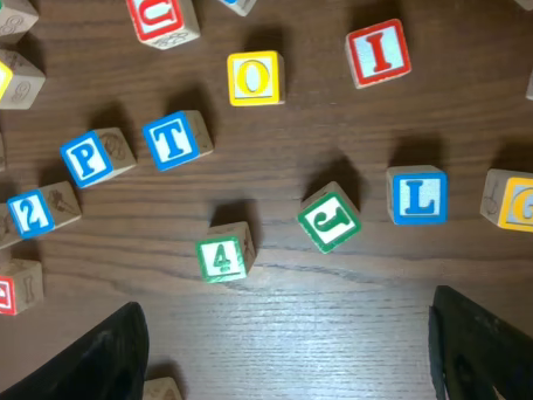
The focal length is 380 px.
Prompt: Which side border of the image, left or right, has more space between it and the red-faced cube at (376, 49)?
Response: Left.

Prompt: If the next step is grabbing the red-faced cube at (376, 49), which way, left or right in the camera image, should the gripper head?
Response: Right.

